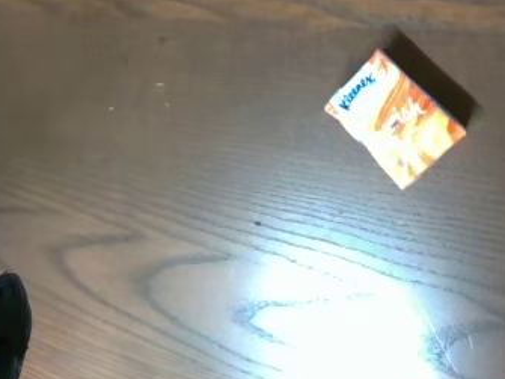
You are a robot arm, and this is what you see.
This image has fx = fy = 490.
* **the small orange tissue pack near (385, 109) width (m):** 0.05
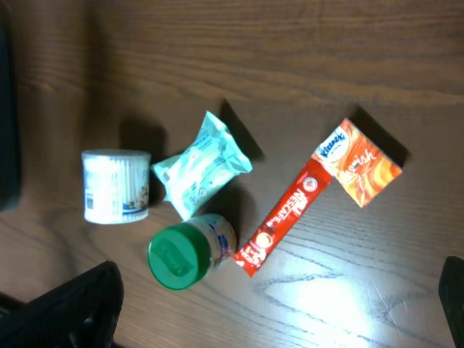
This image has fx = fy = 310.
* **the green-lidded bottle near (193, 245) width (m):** 0.06
